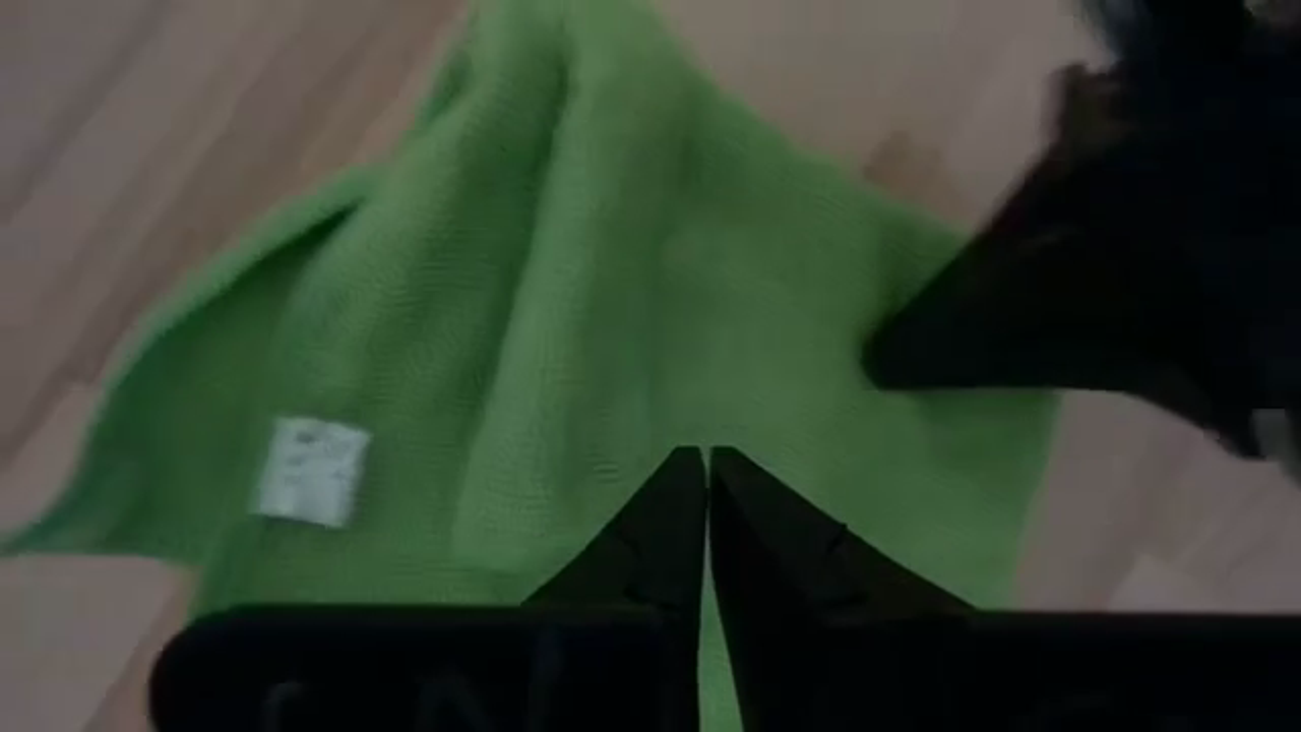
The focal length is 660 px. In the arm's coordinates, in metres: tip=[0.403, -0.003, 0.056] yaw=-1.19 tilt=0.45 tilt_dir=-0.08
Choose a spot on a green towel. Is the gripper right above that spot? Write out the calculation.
Green towel: pixel (580, 293)
Where the gripper would land: (648, 460)
Offset right in the image ≈ -0.018 m
Offset up in the image ≈ 0.039 m
Image right, in the arm's axes = (cos(yaw), sin(yaw)) = (cos(-1.19), sin(-1.19)) = (0.372, -0.928)
Image up, in the arm's axes = (-sin(yaw), cos(yaw)) = (0.928, 0.372)
Move = offset right * image right + offset up * image up = -0.018 * (0.372, -0.928) + 0.039 * (0.928, 0.372) = (0.029, 0.031) m
Target = tip + move = (0.403, -0.003) + (0.029, 0.031) = (0.432, 0.028) m
Length of the move = sqrt(0.029^2 + 0.031^2) = 0.042 m
Lined up (within 0.02 m)? 0.042 >= 0.02, so no
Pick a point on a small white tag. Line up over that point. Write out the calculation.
Small white tag: pixel (318, 448)
Where the gripper would land: (648, 460)
Offset right in the image ≈ -0.076 m
Offset up in the image ≈ 0.004 m
Image right, in the arm's axes = (cos(yaw), sin(yaw)) = (cos(-1.19), sin(-1.19)) = (0.372, -0.928)
Image up, in the arm's axes = (-sin(yaw), cos(yaw)) = (0.928, 0.372)
Move = offset right * image right + offset up * image up = -0.076 * (0.372, -0.928) + 0.004 * (0.928, 0.372) = (-0.025, 0.072) m
Target = tip + move = (0.403, -0.003) + (-0.025, 0.072) = (0.378, 0.069) m
Length of the move = sqrt((-0.025)^2 + 0.072^2) = 0.076 m
Lined up before the move (within 0.02 m)? 0.076 >= 0.02, so no
